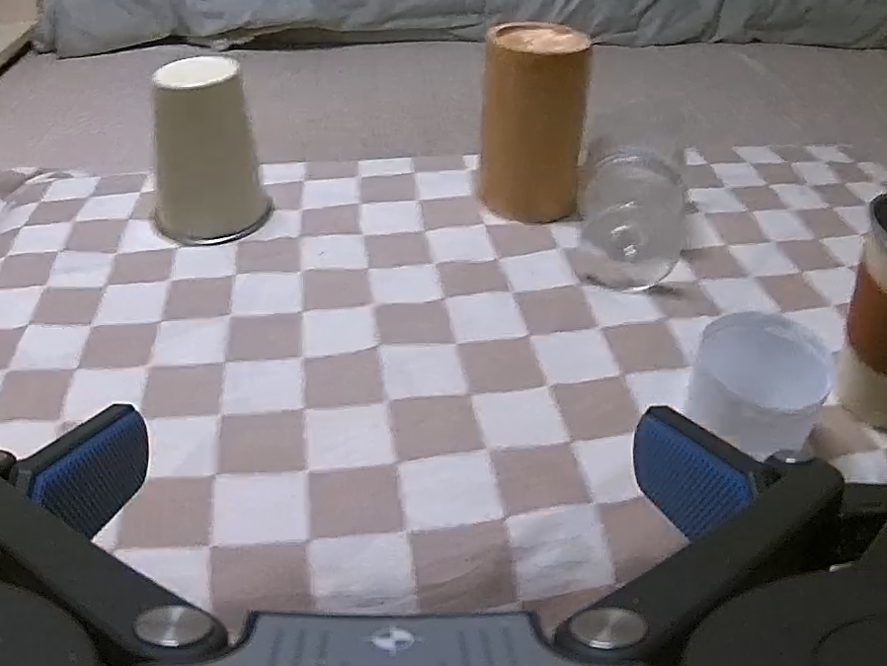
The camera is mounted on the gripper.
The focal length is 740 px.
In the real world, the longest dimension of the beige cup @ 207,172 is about 12.1 centimeters.
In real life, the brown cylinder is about 13.4 centimeters long.
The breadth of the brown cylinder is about 6.7 centimeters.
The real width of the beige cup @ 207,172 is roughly 6.4 centimeters.
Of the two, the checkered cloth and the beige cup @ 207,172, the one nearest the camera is the checkered cloth.
